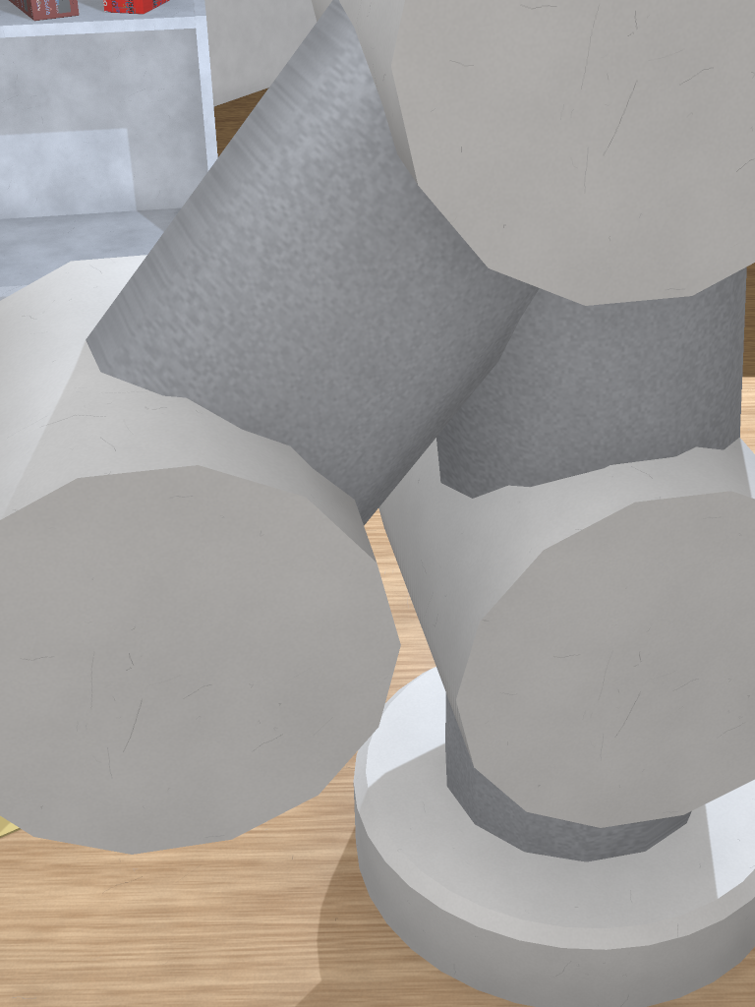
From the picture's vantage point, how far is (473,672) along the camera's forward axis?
1.112 ft

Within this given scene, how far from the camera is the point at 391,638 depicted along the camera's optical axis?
311mm

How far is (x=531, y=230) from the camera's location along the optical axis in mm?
281

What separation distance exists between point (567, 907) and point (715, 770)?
60 mm

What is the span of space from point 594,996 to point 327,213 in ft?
0.787

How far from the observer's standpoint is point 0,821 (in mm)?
475

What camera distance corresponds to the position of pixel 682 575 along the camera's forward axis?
0.336 meters

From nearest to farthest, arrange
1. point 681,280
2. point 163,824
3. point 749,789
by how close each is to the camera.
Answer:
point 681,280 → point 163,824 → point 749,789

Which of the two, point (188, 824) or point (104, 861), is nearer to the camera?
point (188, 824)

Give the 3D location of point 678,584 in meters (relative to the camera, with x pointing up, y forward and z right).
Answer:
(-0.020, 0.337, 0.073)

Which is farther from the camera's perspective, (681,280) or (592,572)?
(592,572)

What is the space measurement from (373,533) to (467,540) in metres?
0.274

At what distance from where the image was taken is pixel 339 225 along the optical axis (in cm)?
29.1

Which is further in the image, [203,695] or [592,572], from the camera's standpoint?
[592,572]

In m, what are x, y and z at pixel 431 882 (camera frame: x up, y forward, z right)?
(-0.111, 0.405, 0.016)

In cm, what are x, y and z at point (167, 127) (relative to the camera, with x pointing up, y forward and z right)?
(45.7, 168.1, -25.5)

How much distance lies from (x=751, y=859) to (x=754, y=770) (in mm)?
46

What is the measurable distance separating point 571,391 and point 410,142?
0.276 ft

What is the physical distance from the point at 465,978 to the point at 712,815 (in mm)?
90

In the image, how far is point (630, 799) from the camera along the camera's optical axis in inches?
14.70

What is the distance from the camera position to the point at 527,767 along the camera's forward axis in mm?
360

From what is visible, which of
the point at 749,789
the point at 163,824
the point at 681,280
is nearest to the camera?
the point at 681,280

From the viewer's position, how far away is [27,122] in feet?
5.437
